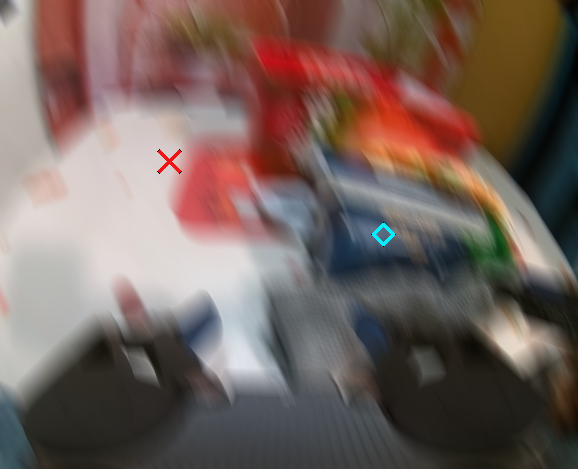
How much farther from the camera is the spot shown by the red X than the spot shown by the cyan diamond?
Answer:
145 millimeters
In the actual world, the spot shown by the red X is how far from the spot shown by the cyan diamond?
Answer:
279 millimeters
